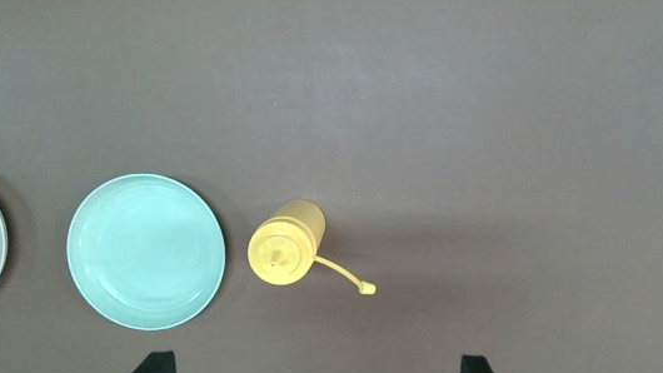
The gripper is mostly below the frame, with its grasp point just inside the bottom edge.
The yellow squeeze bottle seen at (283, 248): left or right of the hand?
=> Left
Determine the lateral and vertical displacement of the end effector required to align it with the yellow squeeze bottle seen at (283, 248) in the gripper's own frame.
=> 2.1 in to the left, 1.0 in down
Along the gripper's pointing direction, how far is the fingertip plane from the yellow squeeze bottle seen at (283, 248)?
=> 11.1 in
